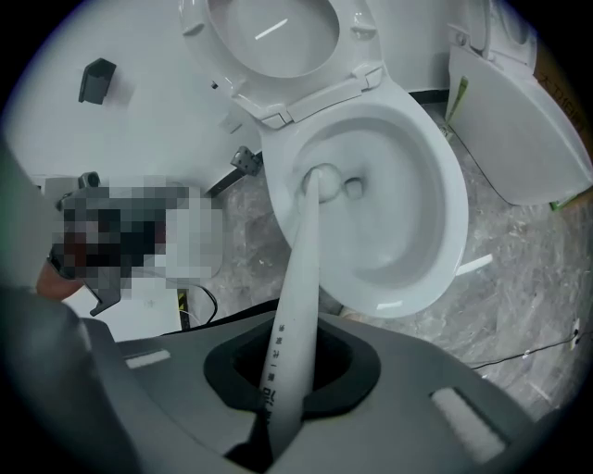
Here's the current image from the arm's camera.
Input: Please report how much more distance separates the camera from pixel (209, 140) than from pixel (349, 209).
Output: Seen from the camera, pixel (209, 140) lies further off than pixel (349, 209) by about 21.2 cm.
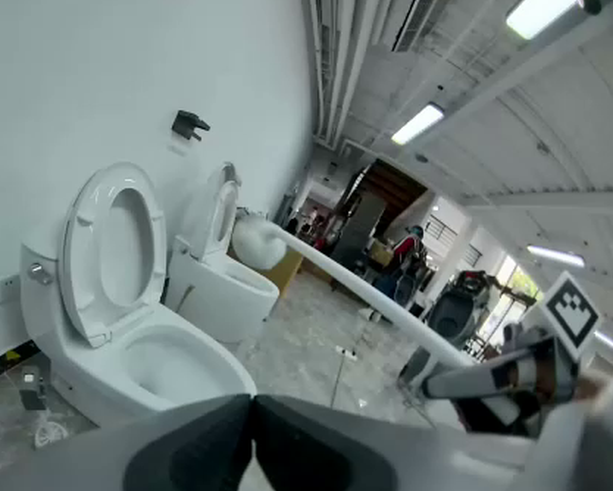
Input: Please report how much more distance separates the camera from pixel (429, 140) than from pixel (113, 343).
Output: Seen from the camera, pixel (429, 140) lies further off than pixel (113, 343) by about 320.8 cm.
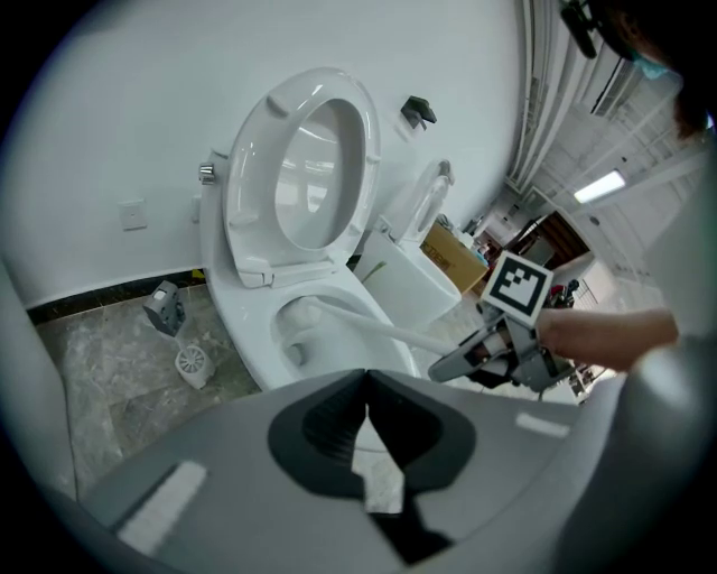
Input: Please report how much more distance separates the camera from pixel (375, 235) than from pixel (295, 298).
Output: Seen from the camera, pixel (375, 235) lies further off than pixel (295, 298) by about 59.8 cm.
